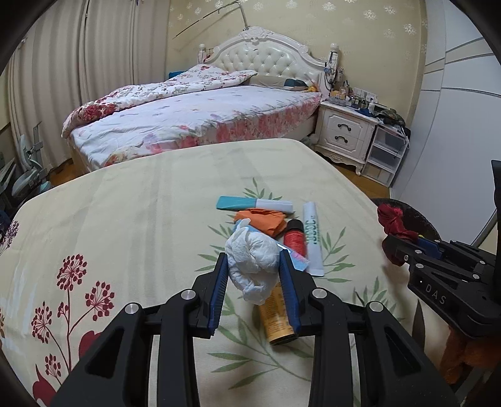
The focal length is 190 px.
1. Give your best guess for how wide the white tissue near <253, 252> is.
4.0 cm
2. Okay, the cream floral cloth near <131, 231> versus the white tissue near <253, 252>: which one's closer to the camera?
the white tissue
